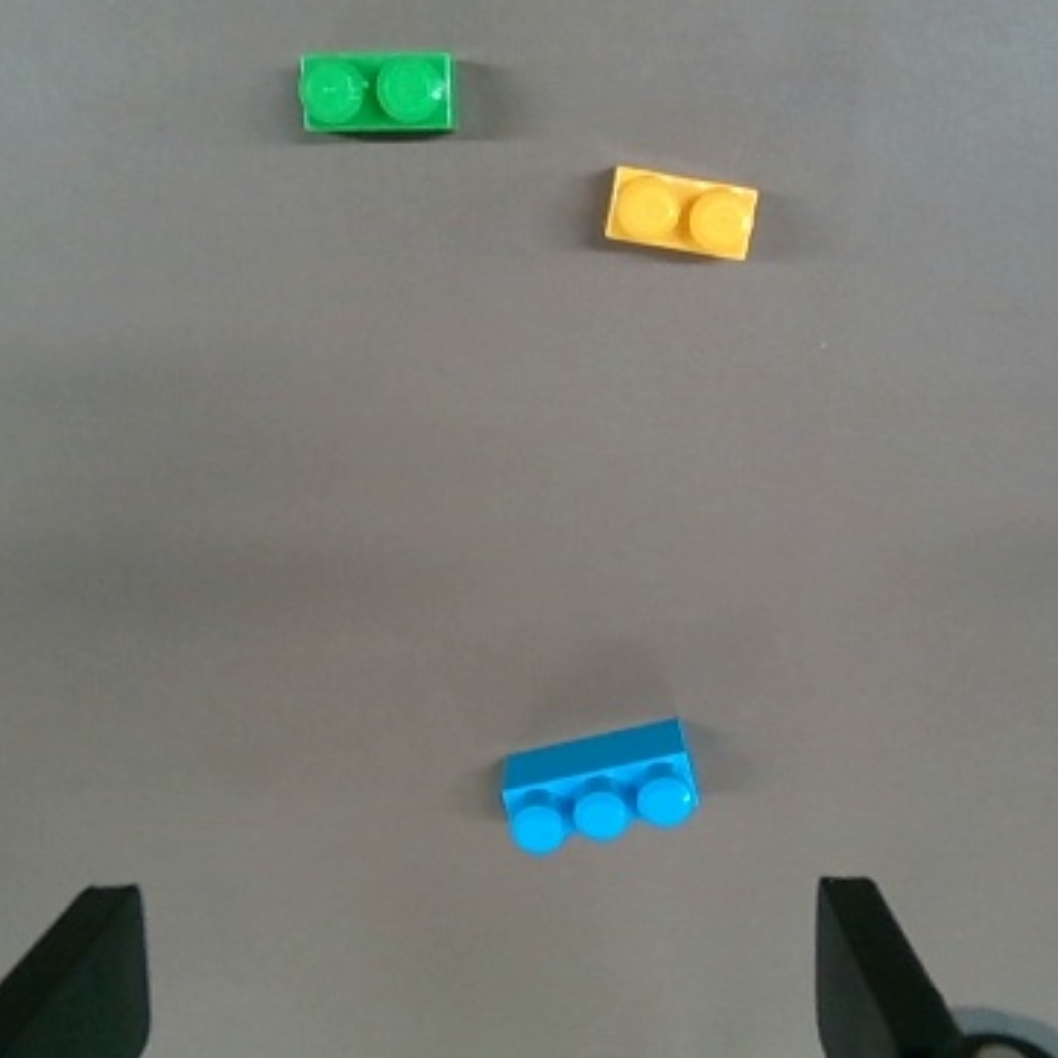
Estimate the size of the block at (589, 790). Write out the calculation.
True size ≈ 9.2 cm
Edge pixels: (508, 809), (690, 768)
Size in pixels = sqrt((690 - 508)^2 + (809 - 768)^2) = 187 px
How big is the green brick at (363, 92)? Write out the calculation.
True size ≈ 6.2 cm
Edge pixels: (299, 92), (451, 92)
Size in pixels = 451 - 299 = 152 px
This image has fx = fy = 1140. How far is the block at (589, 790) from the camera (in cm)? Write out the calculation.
Distance from the camera = focal length * true size / size in pixels = 1140 * 9.2 / 187 = 56.1 cm
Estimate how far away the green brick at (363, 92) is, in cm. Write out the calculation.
Distance from the camera = focal length * true size / size in pixels = 1140 * 6.2 / 152 = 46.5 cm
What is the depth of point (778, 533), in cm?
56.3
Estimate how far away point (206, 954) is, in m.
0.625
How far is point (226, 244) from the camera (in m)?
0.526
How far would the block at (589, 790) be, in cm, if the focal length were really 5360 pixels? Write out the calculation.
Distance from the camera = focal length * true size / size in pixels = 5360 * 9.2 / 187 = 263.7 cm
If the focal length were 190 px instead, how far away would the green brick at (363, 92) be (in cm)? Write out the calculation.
Distance from the camera = focal length * true size / size in pixels = 190 * 6.2 / 152 = 7.8 cm
